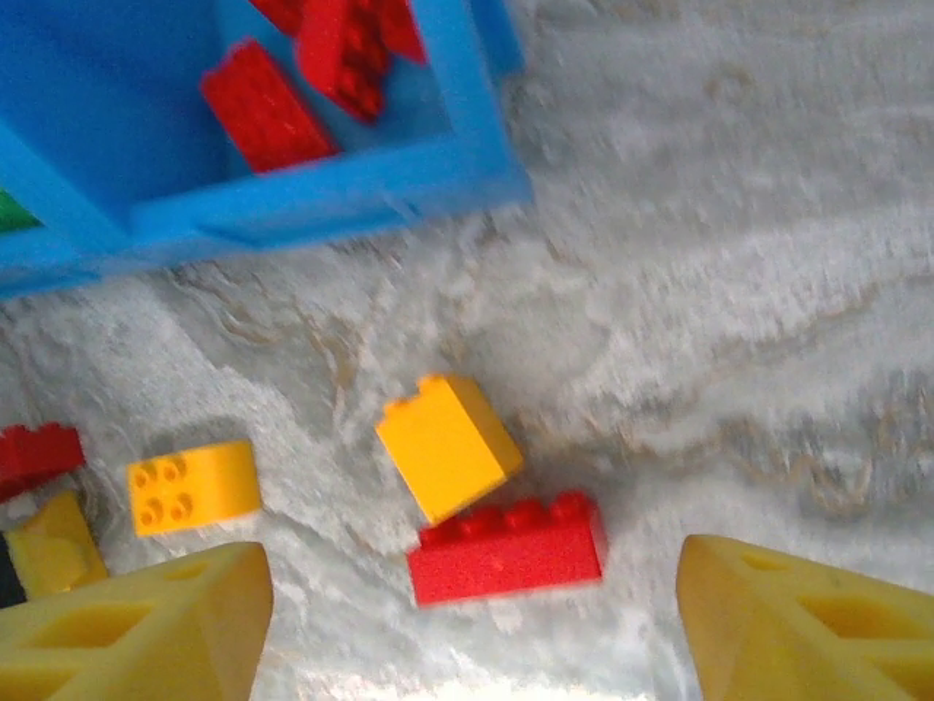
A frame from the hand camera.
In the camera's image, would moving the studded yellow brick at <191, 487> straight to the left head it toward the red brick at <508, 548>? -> no
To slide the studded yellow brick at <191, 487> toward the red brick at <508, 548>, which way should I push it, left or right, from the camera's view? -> right
